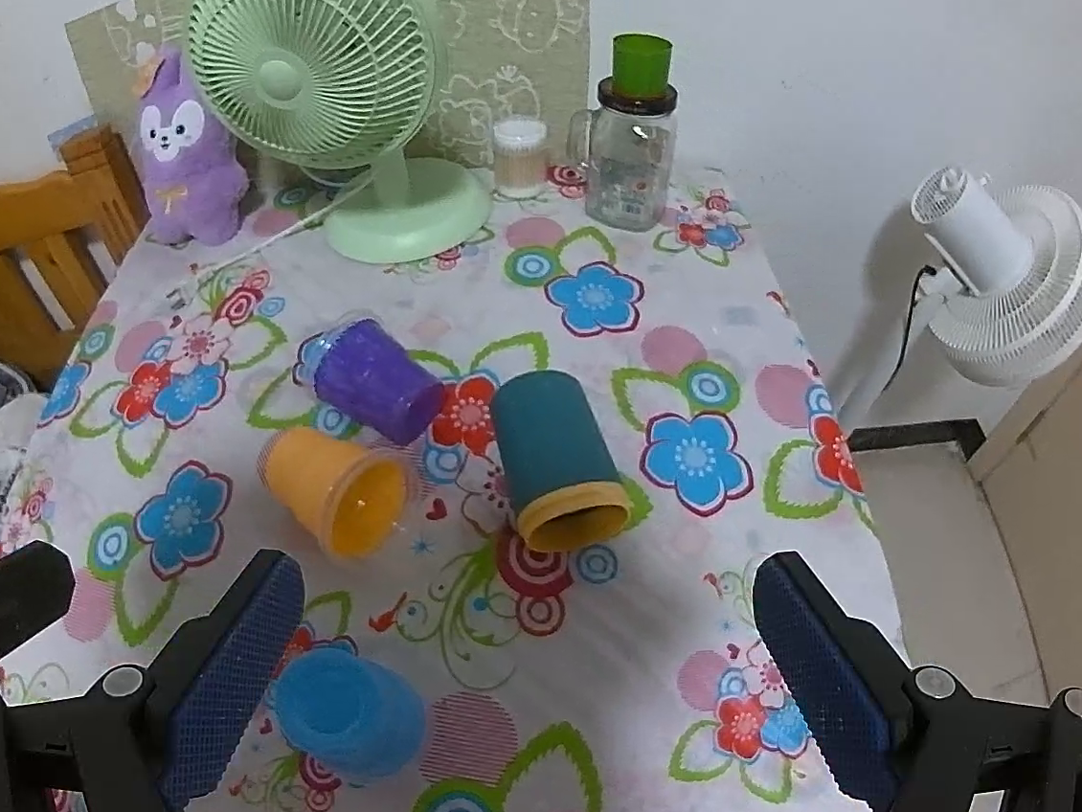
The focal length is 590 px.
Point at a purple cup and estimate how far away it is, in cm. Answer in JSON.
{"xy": [364, 372], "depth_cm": 38.0}
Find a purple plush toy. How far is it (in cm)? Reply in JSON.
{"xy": [193, 178], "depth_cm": 51.9}
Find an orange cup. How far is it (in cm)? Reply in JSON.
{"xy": [331, 493], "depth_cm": 31.3}
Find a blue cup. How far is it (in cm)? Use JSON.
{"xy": [342, 710], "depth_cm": 22.9}
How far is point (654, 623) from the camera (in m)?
0.33
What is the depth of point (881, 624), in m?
0.31
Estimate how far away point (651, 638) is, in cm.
32.2
